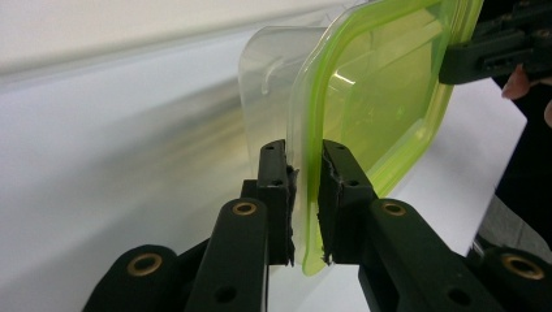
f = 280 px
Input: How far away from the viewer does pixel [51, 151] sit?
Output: ~13.7 centimetres
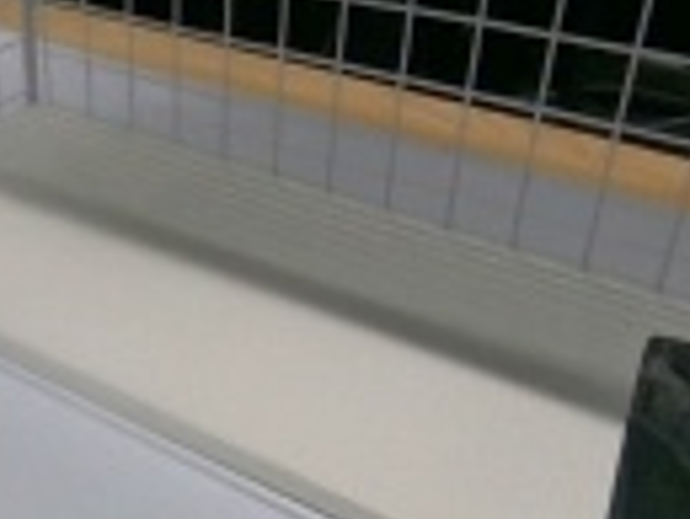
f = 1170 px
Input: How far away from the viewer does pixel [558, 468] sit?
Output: ~34.6 centimetres
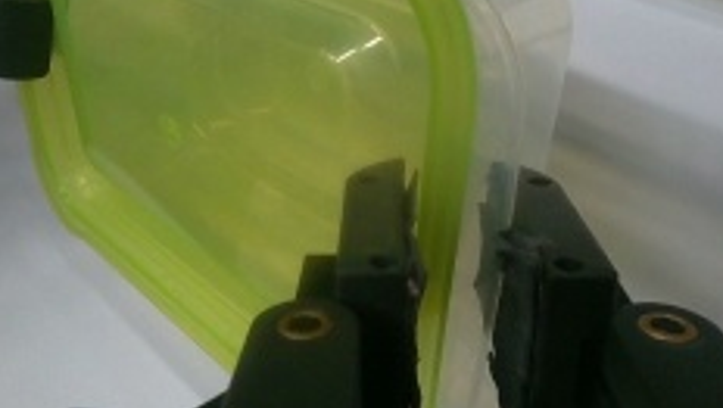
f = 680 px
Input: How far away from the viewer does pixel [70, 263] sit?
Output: ~23.8 centimetres
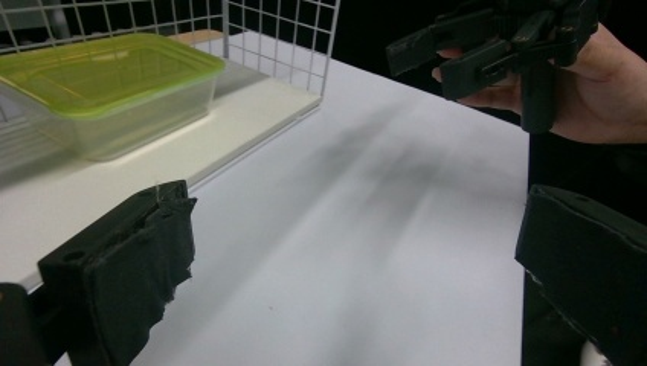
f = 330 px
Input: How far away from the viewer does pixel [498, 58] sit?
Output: ~19.5 centimetres
